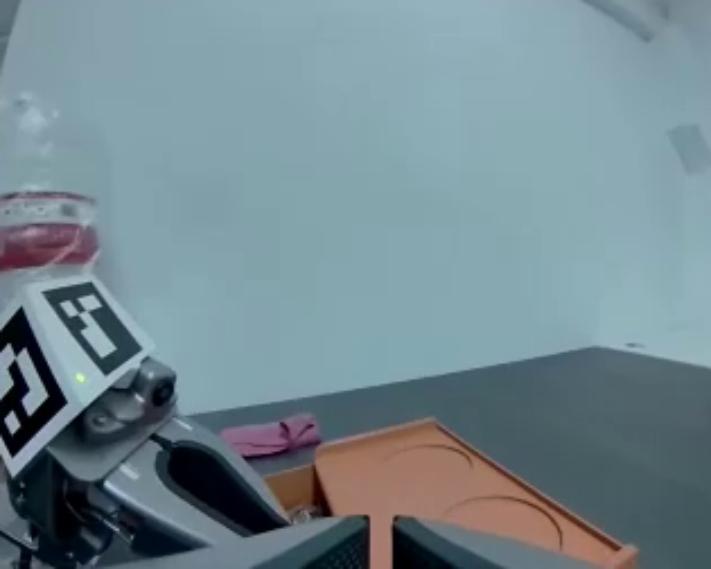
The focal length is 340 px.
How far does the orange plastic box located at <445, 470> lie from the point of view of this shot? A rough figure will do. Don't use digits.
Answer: Twenty-five centimetres
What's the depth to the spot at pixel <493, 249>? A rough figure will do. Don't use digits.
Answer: Eighty-three centimetres
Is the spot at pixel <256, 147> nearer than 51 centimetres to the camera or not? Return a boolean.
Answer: False
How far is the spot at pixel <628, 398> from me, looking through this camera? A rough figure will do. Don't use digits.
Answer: Forty-eight centimetres
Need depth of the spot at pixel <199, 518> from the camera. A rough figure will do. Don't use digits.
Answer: Thirteen centimetres
